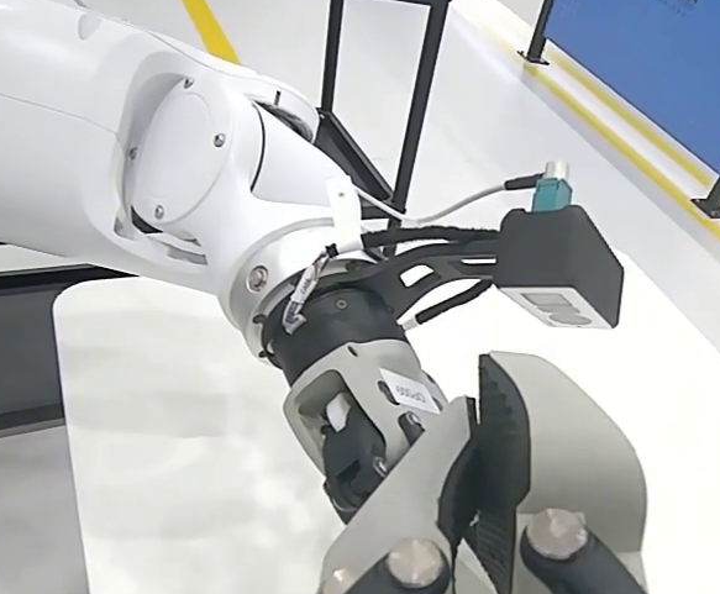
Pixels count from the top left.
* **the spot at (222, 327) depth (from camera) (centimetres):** 48
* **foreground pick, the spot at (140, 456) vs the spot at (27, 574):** spot at (140, 456)
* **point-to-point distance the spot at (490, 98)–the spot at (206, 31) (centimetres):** 94
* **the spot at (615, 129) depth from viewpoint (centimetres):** 203
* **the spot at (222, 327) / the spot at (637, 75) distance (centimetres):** 195
